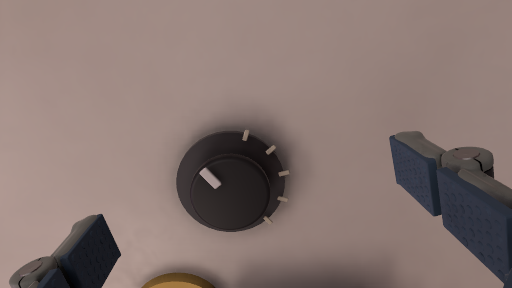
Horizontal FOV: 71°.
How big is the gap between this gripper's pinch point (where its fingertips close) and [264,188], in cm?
13.5

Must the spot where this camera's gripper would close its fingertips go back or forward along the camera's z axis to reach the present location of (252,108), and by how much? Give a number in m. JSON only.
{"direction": "forward", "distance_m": 0.153}

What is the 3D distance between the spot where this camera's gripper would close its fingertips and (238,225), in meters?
0.152

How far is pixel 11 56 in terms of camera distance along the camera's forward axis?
30.1 centimetres

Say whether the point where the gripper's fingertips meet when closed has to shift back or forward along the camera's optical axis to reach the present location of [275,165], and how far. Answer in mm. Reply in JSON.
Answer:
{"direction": "forward", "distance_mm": 154}

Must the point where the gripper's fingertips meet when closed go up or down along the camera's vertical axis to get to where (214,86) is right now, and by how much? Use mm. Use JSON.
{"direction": "up", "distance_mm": 76}

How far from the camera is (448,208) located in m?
0.122

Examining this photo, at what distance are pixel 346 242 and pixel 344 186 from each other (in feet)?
0.211

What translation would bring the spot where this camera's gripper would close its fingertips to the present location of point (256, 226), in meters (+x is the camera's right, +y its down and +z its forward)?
(0.004, 0.058, 0.191)

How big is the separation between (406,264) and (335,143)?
16.3 cm

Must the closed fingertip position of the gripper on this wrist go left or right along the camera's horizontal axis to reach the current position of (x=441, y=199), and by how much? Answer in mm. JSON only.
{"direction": "right", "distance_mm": 69}

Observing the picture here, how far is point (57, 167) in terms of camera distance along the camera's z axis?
33.3 centimetres

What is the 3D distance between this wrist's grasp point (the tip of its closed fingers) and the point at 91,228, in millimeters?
72

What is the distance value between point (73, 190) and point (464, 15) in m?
0.388

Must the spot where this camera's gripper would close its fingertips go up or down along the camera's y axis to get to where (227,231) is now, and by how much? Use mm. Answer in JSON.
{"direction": "down", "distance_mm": 59}

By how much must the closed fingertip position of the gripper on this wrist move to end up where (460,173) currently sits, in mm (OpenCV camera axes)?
(70, -16, -53)

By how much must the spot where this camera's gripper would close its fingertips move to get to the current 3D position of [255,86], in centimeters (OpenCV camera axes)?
(0.3, -7.7, 14.7)

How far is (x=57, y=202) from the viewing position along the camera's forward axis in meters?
0.344

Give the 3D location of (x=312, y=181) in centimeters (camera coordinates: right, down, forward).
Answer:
(5.5, 3.7, 34.8)

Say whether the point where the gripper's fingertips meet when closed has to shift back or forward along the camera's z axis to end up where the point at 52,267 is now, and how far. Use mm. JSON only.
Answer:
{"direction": "back", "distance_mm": 35}
